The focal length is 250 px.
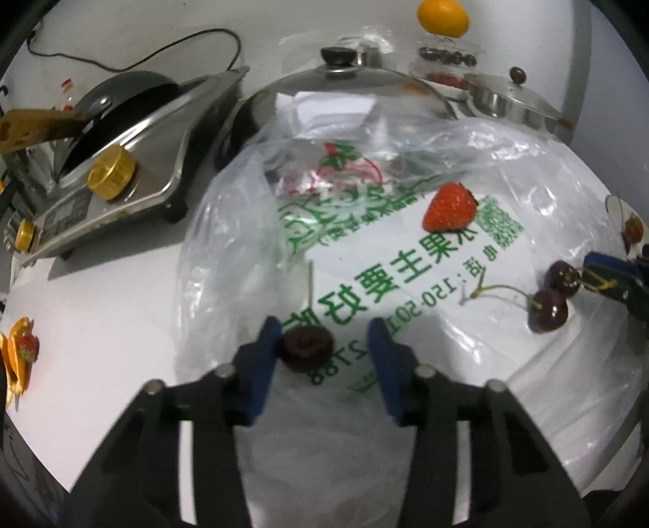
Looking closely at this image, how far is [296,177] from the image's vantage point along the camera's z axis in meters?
0.164

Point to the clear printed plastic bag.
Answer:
(405, 276)

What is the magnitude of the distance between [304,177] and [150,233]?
6.52 inches

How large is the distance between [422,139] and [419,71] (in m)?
0.355

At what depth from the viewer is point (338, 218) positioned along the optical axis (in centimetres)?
16.8

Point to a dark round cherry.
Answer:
(306, 345)

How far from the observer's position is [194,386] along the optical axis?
7.2 cm

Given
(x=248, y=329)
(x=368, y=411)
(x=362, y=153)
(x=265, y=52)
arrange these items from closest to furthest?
(x=368, y=411) → (x=248, y=329) → (x=362, y=153) → (x=265, y=52)

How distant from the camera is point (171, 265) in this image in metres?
0.174

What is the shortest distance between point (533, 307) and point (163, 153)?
276 millimetres

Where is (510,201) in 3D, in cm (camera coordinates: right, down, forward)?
(16.8, -5.4, 17.1)

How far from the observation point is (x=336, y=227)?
172 millimetres

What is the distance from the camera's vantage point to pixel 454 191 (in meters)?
0.145

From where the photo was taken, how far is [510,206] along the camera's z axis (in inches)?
6.75

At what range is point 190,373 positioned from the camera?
120 mm

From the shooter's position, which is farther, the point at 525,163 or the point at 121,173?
the point at 525,163

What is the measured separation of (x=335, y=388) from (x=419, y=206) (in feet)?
0.474

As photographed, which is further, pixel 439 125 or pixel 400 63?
pixel 400 63

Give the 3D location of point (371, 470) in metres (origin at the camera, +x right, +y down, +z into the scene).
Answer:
(0.023, 0.098, 0.085)
